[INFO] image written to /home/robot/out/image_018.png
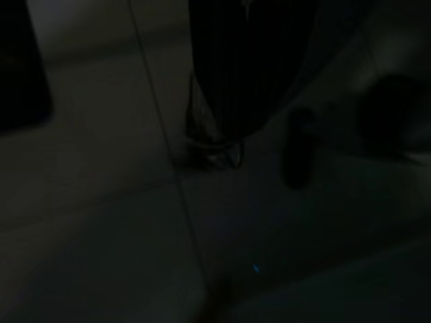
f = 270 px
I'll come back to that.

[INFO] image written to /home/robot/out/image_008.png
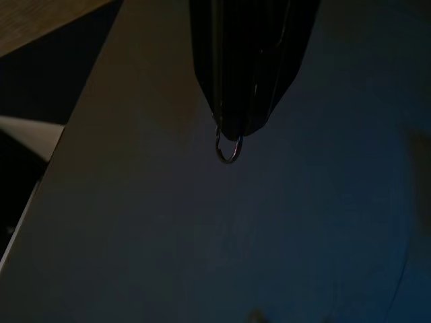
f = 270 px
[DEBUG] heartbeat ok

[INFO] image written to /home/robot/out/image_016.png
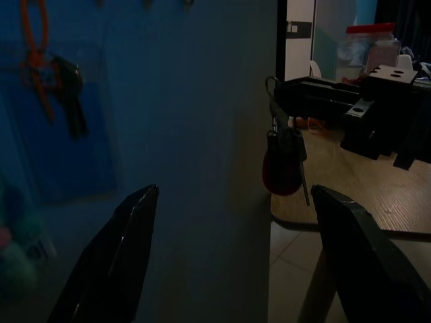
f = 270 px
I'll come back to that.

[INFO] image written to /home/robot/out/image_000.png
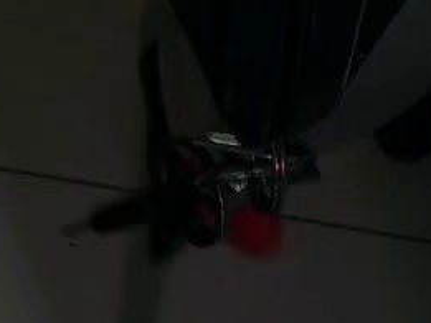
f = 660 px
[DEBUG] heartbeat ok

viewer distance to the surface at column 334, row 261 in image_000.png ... 63.6 cm
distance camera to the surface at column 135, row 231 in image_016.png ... 8.4 cm
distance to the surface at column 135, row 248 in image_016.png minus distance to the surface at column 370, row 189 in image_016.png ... -35.5 cm
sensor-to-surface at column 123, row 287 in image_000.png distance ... 60.4 cm
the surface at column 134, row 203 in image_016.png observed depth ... 9.0 cm
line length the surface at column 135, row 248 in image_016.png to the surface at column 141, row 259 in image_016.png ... 0.6 cm
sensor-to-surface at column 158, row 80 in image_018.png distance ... 59.4 cm
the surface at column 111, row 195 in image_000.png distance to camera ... 61.3 cm
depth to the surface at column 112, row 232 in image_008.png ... 22.7 cm
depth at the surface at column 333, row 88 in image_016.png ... 18.4 cm
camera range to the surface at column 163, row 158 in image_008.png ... 24.4 cm
